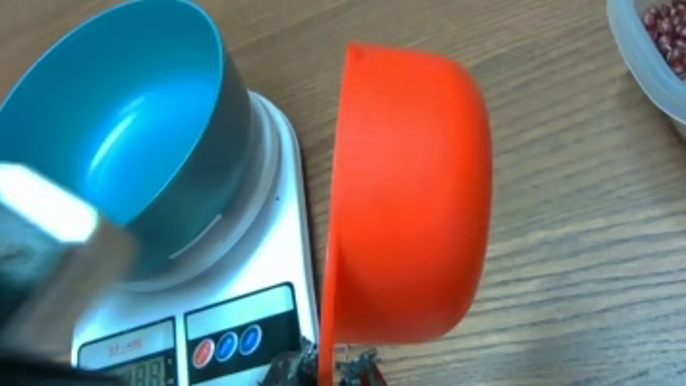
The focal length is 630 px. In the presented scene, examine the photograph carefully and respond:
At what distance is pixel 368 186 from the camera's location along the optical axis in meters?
0.102

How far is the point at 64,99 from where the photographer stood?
39.2cm

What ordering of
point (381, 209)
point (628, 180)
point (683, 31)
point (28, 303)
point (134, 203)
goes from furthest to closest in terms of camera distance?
1. point (134, 203)
2. point (628, 180)
3. point (683, 31)
4. point (28, 303)
5. point (381, 209)

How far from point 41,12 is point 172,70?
0.322 m

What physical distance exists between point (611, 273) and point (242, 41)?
31.4 cm

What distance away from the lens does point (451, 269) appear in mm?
107

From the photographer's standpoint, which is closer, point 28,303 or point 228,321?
point 28,303

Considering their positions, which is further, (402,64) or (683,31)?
(683,31)

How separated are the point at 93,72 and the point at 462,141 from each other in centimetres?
34.3

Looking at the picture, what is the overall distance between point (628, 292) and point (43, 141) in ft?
1.115

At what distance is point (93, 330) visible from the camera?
0.368 metres

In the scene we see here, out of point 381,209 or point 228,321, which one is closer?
point 381,209

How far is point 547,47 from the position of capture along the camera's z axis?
0.358m

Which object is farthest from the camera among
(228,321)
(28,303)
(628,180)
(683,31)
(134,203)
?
(134,203)

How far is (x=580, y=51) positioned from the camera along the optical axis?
34.8cm

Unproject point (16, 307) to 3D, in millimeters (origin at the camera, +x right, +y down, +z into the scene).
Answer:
(-83, 29, 161)

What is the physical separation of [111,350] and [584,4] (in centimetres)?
33.8

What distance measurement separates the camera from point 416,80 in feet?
0.370

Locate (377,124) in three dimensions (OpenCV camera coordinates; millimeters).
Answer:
(6, -12, 106)

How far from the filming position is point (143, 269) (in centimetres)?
33.0

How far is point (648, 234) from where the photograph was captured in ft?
0.948

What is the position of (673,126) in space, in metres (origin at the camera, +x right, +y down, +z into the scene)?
(0.163, -0.033, 0.307)

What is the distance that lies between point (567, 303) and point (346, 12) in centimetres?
25.7
